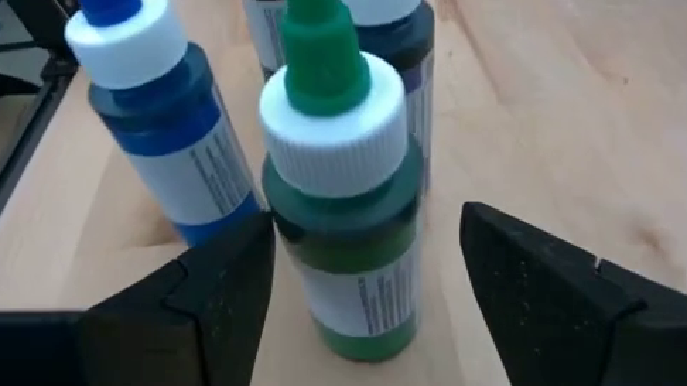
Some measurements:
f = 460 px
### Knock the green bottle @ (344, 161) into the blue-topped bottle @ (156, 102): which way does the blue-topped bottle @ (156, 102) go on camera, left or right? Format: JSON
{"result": "left"}

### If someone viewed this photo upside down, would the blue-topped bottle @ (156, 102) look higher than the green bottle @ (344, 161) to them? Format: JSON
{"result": "no"}

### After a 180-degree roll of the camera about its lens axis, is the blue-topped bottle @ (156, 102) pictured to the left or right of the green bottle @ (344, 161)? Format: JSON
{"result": "right"}

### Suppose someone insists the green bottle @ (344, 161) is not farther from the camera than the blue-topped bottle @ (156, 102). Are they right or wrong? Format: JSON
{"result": "right"}

